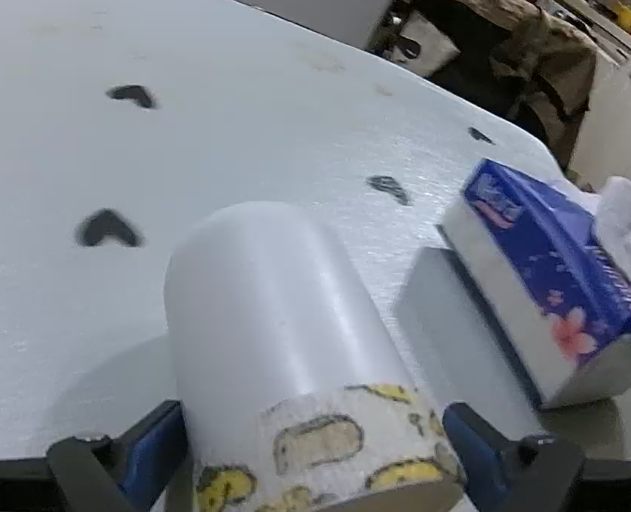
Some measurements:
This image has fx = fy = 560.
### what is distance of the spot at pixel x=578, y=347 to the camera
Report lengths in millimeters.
214 millimeters

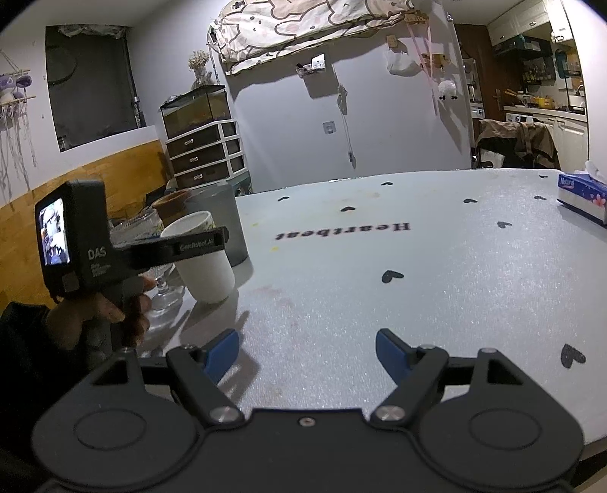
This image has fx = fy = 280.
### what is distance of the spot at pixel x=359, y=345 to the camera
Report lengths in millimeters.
225 millimeters

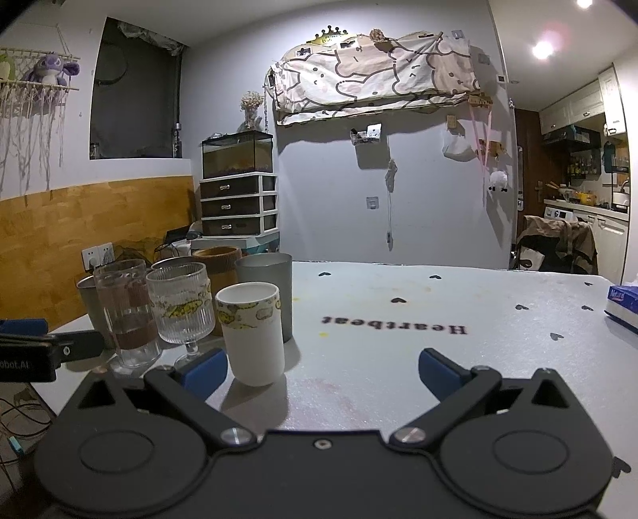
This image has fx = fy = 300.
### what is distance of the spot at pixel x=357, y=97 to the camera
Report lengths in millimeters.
1129 millimeters

